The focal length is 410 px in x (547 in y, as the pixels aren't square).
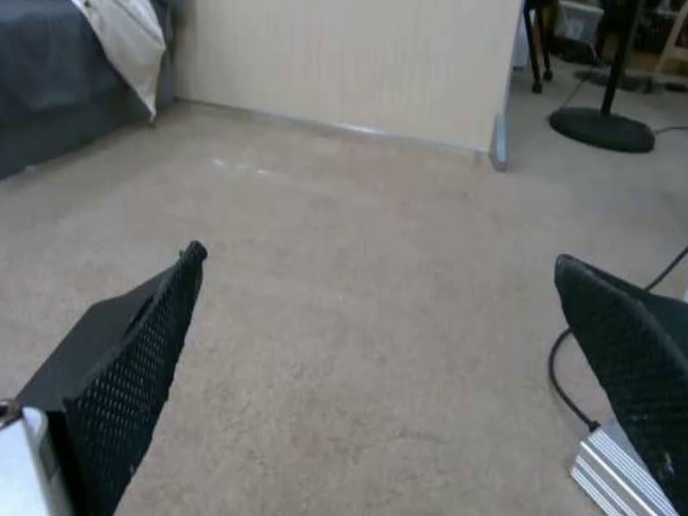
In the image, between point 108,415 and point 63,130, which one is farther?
point 63,130

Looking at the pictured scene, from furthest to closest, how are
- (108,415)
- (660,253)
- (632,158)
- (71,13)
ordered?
(632,158), (71,13), (660,253), (108,415)

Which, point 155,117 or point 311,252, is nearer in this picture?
point 311,252

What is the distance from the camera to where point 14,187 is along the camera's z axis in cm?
95.4

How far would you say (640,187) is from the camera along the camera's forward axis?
126.7 centimetres

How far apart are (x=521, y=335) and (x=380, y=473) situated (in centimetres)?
34.5

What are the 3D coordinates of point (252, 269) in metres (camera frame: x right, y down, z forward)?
(-0.174, 0.016, 0.783)

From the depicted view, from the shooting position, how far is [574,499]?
1.526 ft

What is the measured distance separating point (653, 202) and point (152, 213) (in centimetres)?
136.0

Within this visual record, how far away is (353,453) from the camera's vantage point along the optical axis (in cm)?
49.7

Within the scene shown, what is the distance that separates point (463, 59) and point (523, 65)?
1.323 metres

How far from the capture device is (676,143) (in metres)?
1.685

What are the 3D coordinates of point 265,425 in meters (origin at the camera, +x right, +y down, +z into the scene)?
(-0.100, 0.161, 0.522)

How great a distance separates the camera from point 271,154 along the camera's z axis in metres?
1.211

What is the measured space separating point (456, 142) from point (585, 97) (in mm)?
1315

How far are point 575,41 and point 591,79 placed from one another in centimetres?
60.7

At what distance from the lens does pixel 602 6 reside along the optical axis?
10.392 ft

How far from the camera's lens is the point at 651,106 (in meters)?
2.182

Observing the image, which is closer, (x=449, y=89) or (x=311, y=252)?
(x=311, y=252)

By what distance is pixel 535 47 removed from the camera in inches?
85.82

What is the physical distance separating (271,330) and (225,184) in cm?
48.3

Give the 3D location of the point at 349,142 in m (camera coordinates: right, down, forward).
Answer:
(0.017, -0.275, 1.334)

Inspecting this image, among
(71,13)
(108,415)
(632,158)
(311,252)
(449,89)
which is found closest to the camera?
(108,415)
